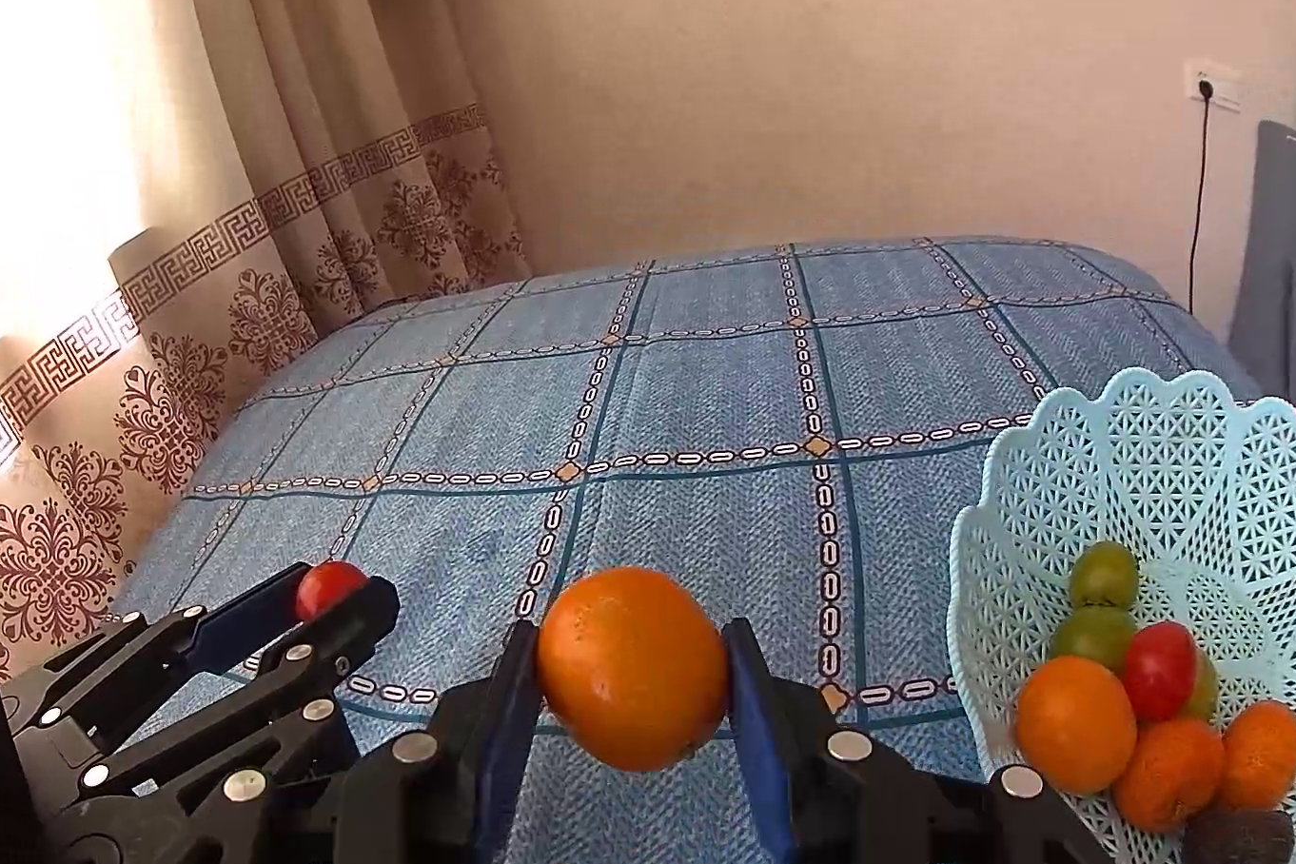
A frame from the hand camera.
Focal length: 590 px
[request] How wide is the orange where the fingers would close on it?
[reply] 3.5 centimeters
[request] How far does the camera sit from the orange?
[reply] 10.1 centimeters
